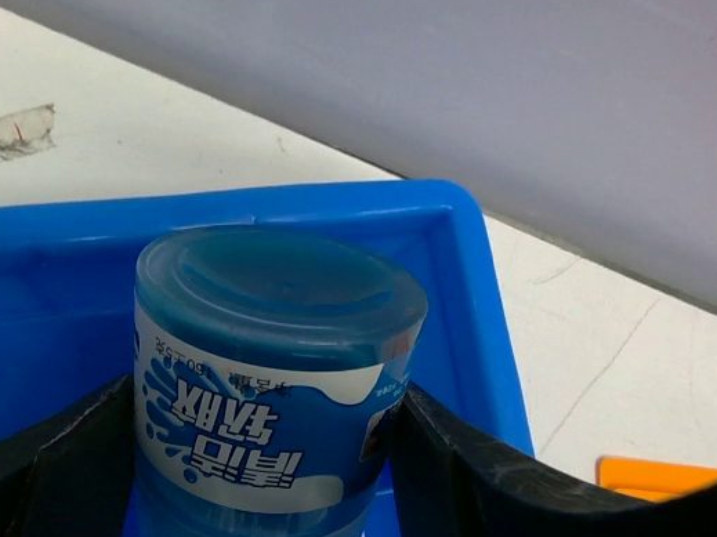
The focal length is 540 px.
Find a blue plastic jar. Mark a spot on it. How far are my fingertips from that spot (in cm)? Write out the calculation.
Where the fingertips would meet: pixel (264, 389), depth ≈ 14.9 cm
Blue plastic jar: pixel (276, 333), depth ≈ 8.8 cm
Forward = object depth − fingertip depth = 8.8 − 14.9 = -6.1 cm
Right of the fingertips ≈ 0.4 cm
Down from the fingertips ≈ -1.6 cm
Distance = √(forward² + right² + down²) = √((-6.1)² + 0.4² + (-1.6)²) = 6.3 cm
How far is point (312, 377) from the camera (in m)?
0.090
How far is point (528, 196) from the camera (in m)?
0.255
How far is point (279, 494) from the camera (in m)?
0.098
